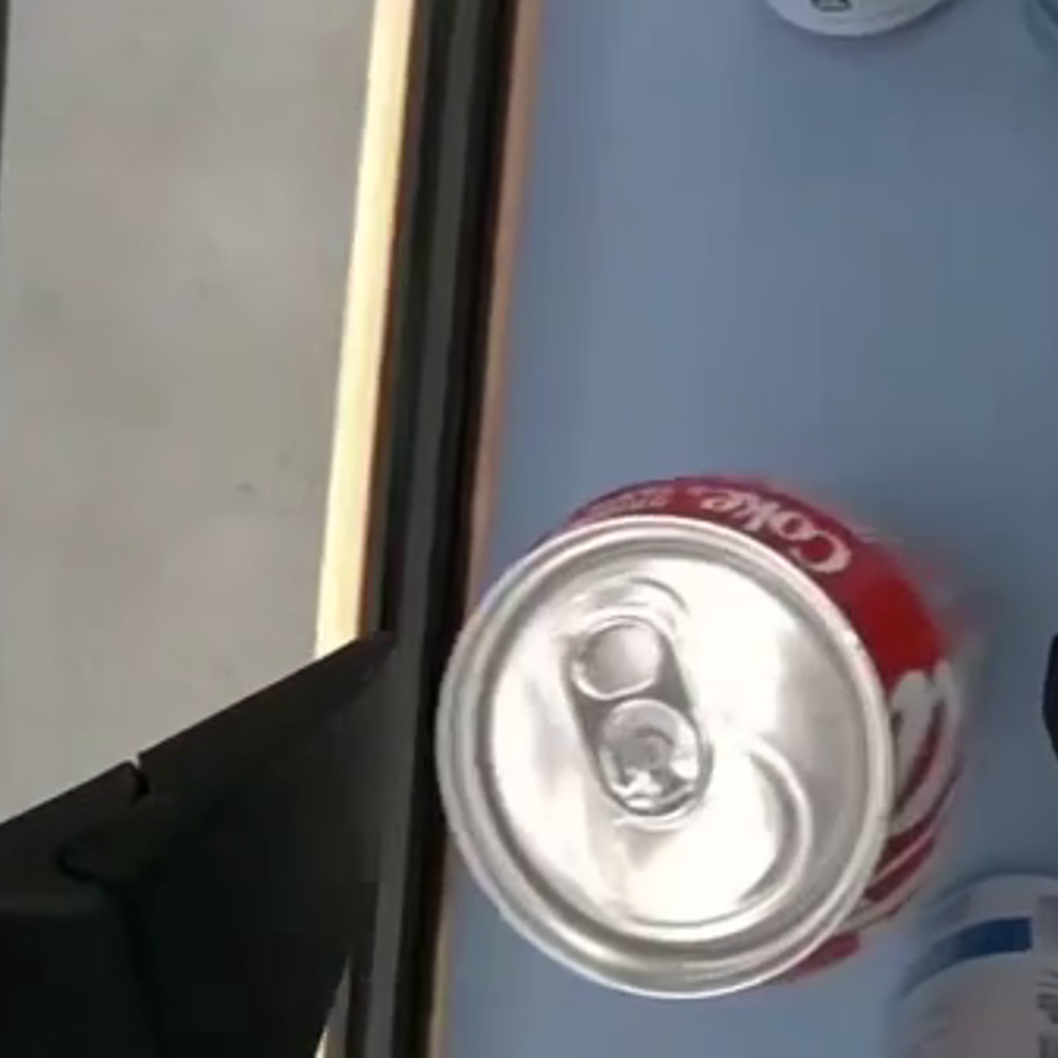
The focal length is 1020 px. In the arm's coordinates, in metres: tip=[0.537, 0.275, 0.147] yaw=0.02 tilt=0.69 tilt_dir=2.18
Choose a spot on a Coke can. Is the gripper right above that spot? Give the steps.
Coke can: pixel (689, 751)
Going straight down, the gripper lands at: (726, 673)
Error right in the image ≈ -0.003 m
Error up in the image ≈ -0.009 m
Image right, in the arm's axes = (cos(yaw), sin(yaw)) = (cos(0.02), sin(0.02)) = (1.000, 0.020)
Image up, in the arm's axes = (-sin(yaw), cos(yaw)) = (-0.020, 1.000)
Move = error right × image right + error up × image up = -0.003 × (1.000, 0.020) + (-0.009) × (-0.020, 1.000) = (-0.003, -0.009) m
Target = tip + move = (0.537, 0.275) + (-0.003, -0.009) = (0.534, 0.266) m
Length of the move = √((-0.003)² + (-0.009)²) = 0.009 m
Lined up (within 0.02 m)? 0.009 < 0.02, so yes
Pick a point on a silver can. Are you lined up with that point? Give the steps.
Silver can: pixel (1034, 981)
Going straight down, the gripper lands at: (726, 673)
Error right in the image ≈ 0.023 m
Error up in the image ≈ -0.044 m
Image right, in the arm's axes = (cos(yaw), sin(yaw)) = (cos(0.02), sin(0.02)) = (1.000, 0.020)
Image up, in the arm's axes = (-sin(yaw), cos(yaw)) = (-0.020, 1.000)
Move = error right × image right + error up × image up = 0.023 × (1.000, 0.020) + (-0.044) × (-0.020, 1.000) = (0.024, -0.044) m
Target = tip + move = (0.537, 0.275) + (0.024, -0.044) = (0.561, 0.231) m
Length of the move = √(0.024² + (-0.044)²) = 0.050 m
Lined up (within 0.02 m)? 0.050 ≥ 0.02, so no
